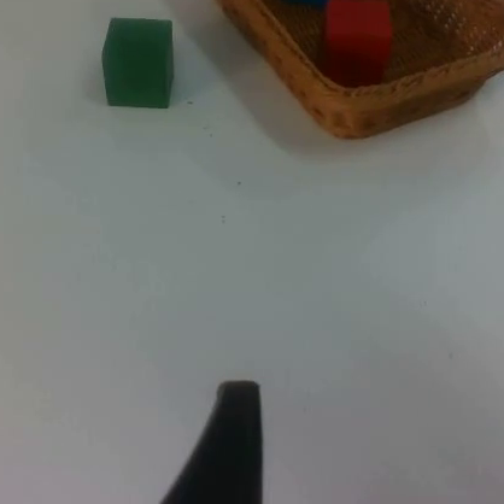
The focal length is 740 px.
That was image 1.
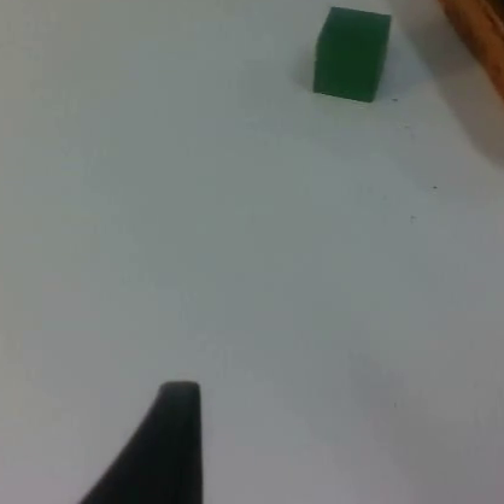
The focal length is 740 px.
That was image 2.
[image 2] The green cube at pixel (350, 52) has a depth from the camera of 56.3 cm.
